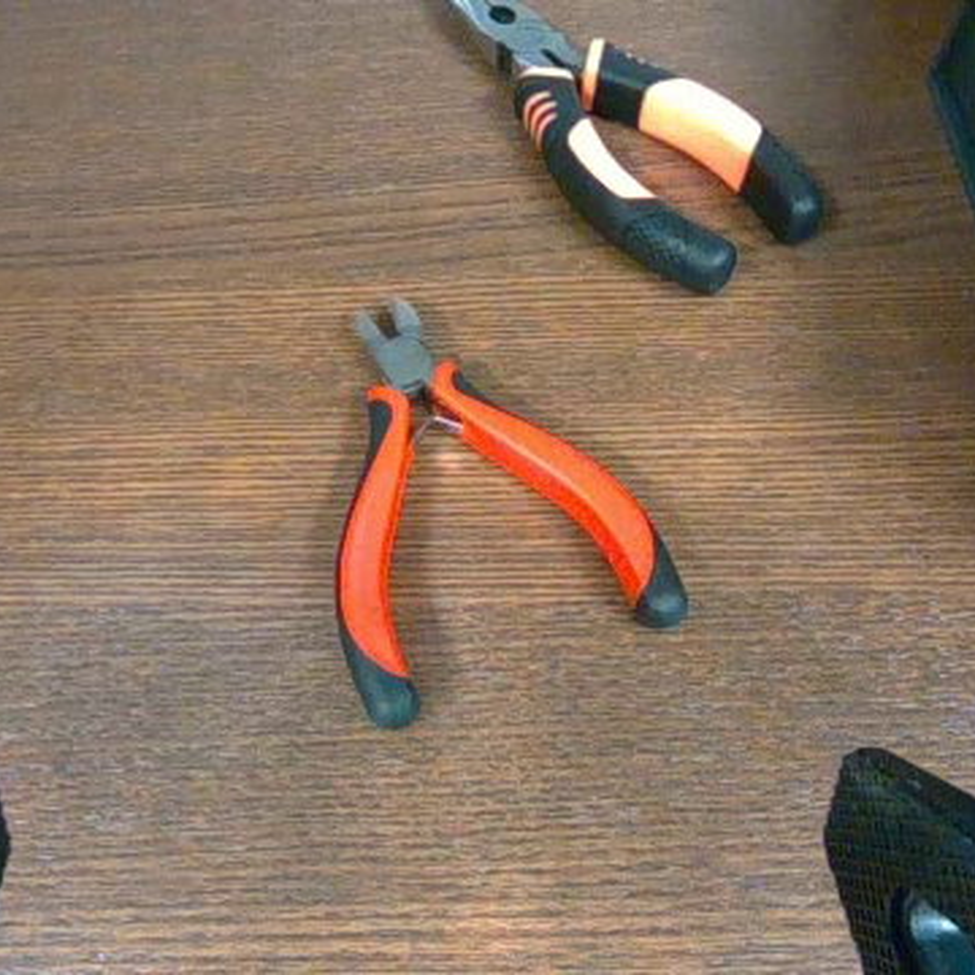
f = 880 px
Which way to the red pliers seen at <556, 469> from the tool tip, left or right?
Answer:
Right, I think.
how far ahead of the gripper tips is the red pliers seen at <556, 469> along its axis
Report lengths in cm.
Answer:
11.1 cm ahead.
